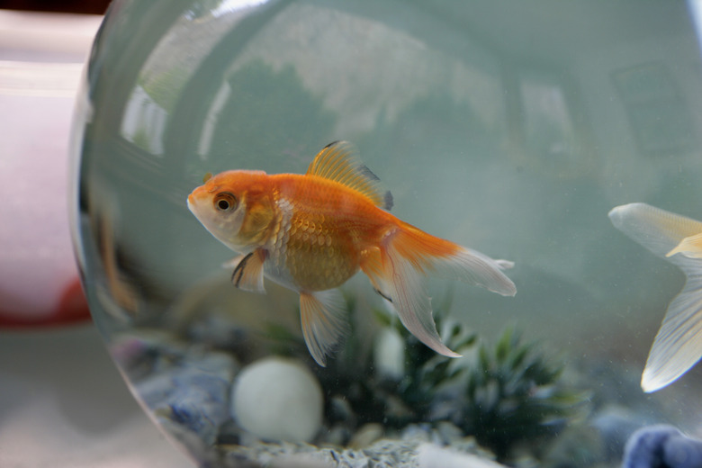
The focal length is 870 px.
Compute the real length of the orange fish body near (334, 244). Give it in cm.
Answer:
approx. 8.1 centimeters
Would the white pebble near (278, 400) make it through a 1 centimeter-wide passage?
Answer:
nope
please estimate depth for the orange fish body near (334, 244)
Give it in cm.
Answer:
approx. 20.6 centimeters
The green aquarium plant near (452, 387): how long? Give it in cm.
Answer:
approx. 8.0 centimeters
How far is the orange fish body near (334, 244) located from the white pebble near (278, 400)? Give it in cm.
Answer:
approx. 5.0 centimeters
